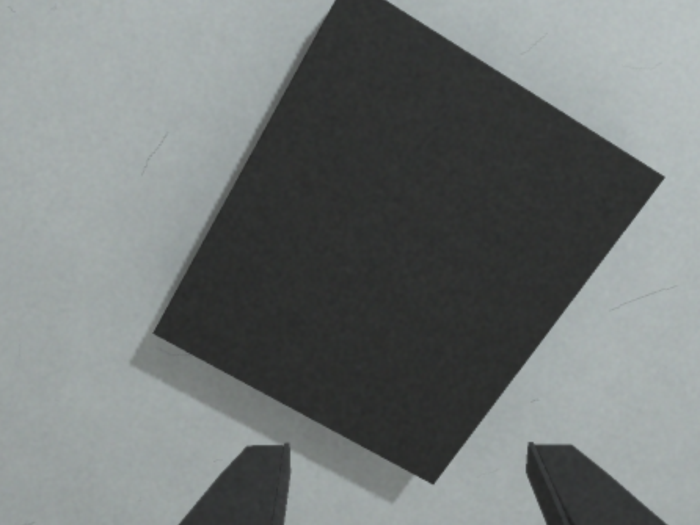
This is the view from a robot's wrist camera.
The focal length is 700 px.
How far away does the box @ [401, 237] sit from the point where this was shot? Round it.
25cm
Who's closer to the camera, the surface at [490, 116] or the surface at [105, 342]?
the surface at [490, 116]
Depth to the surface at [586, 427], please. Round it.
31cm
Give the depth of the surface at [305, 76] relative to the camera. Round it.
24cm
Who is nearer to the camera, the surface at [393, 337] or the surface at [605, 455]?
the surface at [393, 337]
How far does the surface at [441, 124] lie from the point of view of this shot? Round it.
24cm
